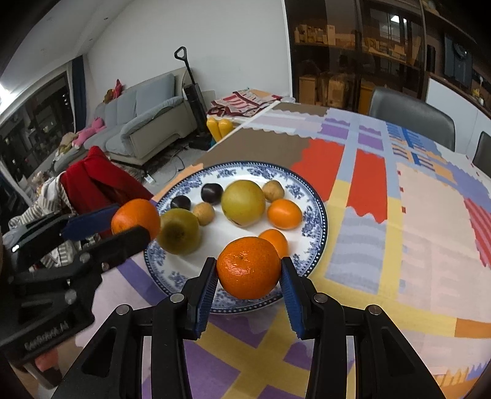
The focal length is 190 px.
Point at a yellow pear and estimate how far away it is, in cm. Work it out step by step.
Position in the image: (243, 203)
Edges: (232, 182), (254, 223)
Apparent size = √((254 - 232)² + (223 - 182)²) = 47 px
Actual size ≈ 4.8 cm
Distance = focal length · actual size / apparent size = 190 · 4.8 / 47 = 19.4 cm
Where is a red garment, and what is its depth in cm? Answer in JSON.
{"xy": [92, 181], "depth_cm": 32.7}
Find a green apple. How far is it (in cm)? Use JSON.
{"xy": [179, 231], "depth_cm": 17.4}
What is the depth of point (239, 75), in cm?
136.4
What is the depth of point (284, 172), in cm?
25.5
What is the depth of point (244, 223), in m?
0.195
